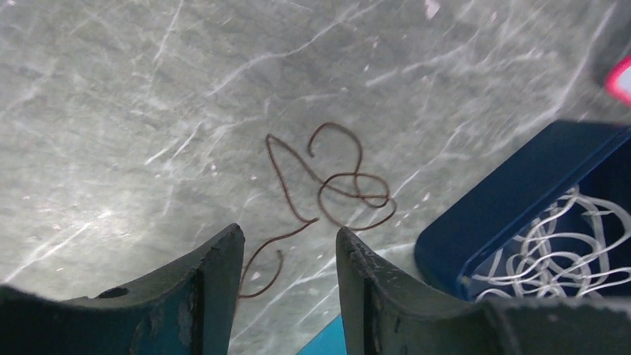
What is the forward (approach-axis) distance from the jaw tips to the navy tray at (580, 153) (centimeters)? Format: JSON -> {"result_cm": 9.4}
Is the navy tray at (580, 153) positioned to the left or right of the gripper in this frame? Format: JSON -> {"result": "right"}
